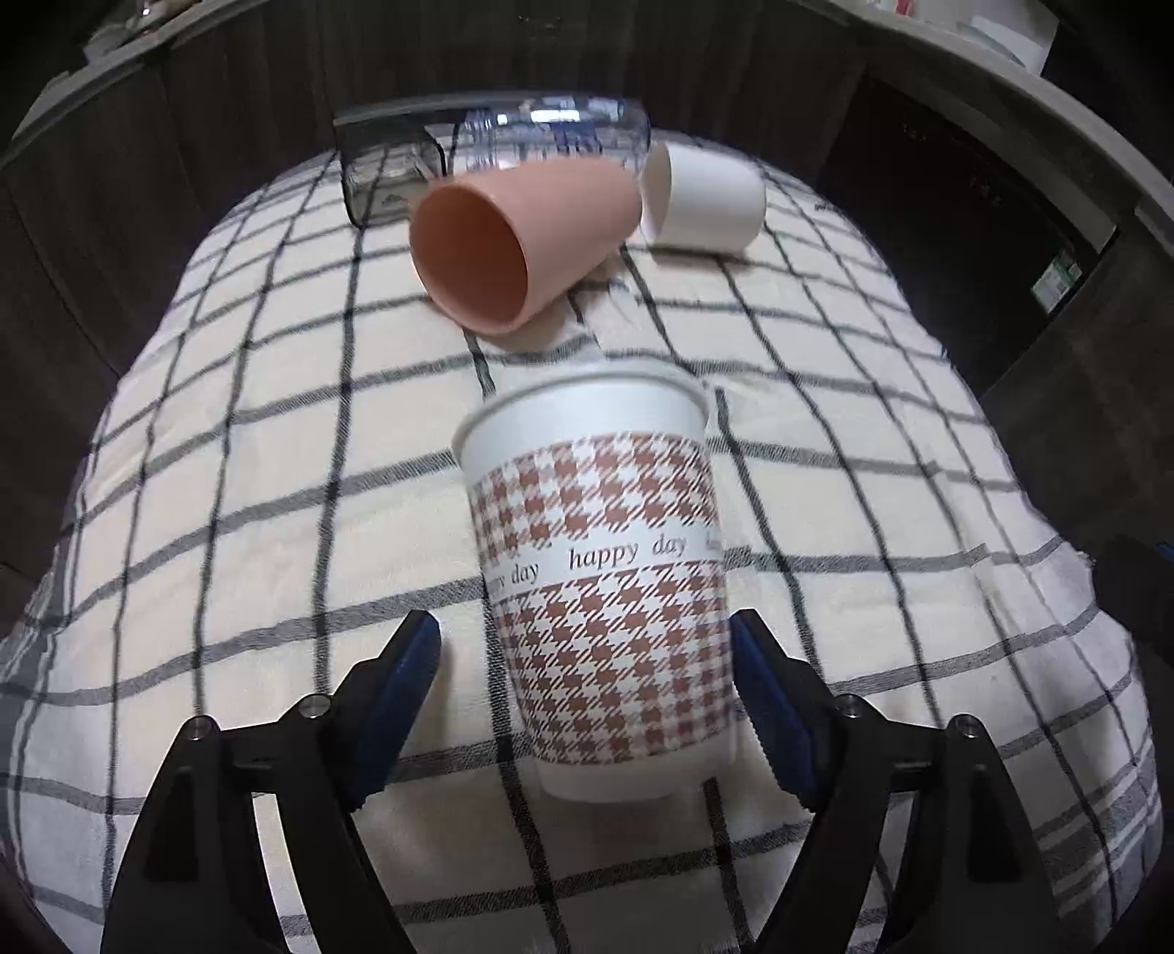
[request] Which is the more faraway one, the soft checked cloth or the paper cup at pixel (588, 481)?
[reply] the soft checked cloth
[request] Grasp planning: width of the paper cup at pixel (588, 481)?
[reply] roughly 5.6 centimetres
